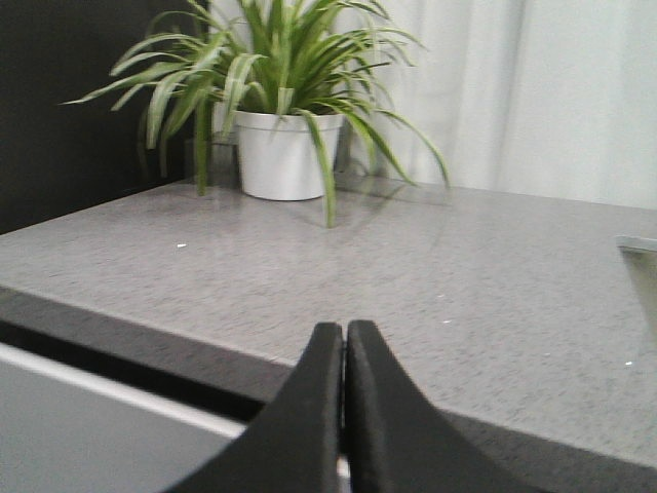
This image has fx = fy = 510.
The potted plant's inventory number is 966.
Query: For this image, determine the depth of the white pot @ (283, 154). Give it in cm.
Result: About 73.6 centimeters.
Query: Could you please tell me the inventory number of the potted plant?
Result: The potted plant's inventory number is 966.
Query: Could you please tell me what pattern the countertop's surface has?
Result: The countertop has a fine speckled pattern.
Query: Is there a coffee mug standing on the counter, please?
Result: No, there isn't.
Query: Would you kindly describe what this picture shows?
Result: A leafy green plant in a white pot stands on a speckled grey countertop, with dark gripper fingers reaching in from the bottom of the view.
